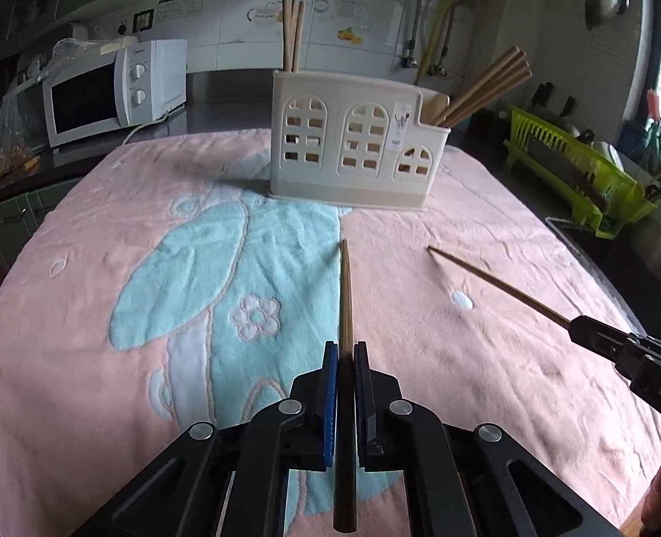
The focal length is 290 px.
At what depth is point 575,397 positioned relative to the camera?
161 mm

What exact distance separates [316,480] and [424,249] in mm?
230

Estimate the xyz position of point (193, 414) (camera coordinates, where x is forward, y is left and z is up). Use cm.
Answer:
(14.2, 8.2, -8.5)

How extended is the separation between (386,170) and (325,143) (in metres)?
0.074

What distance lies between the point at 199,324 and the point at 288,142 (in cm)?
20.1

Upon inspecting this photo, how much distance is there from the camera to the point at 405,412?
0.069 metres

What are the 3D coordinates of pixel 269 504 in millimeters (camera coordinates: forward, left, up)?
(40, 12, -44)

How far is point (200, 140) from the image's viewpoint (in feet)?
1.524

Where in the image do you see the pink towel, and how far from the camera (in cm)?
(462, 373), 18.1 cm

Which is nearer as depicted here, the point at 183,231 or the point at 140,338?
the point at 140,338

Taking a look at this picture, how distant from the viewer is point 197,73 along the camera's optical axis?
0.803 m

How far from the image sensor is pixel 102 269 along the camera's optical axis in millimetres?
209

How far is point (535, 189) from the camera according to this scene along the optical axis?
1.951ft

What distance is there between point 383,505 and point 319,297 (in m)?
0.153

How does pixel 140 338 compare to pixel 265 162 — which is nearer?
pixel 140 338

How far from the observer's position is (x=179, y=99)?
75.1 centimetres

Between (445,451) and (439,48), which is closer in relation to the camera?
(445,451)

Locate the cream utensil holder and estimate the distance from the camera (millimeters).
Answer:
[354, 152], 286 millimeters

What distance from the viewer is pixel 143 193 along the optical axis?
1.022 ft
